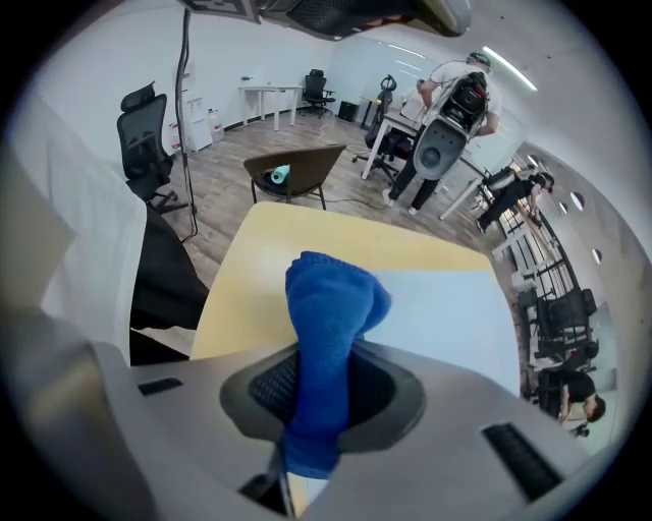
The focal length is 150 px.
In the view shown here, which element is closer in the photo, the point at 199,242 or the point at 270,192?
the point at 270,192

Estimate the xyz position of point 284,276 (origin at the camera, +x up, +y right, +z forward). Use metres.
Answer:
(-0.021, -0.063, 0.214)

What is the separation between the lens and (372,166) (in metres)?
1.789

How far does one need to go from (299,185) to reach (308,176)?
0.069 metres

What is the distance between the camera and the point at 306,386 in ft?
0.232

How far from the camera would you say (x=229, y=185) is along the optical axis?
1338 mm

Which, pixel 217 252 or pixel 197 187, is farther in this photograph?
pixel 197 187

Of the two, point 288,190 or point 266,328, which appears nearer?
point 266,328

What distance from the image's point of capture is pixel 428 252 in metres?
0.289

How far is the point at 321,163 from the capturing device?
0.690 metres

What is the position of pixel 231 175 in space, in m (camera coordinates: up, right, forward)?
(0.971, -1.093, 1.424)

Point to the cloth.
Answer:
(327, 315)

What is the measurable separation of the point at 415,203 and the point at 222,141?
3004 mm

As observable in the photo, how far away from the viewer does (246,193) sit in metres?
1.318

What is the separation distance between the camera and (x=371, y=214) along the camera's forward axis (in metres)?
1.496

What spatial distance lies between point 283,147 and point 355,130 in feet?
6.934

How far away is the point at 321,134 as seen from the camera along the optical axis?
7.855 ft

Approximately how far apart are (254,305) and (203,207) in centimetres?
156.4
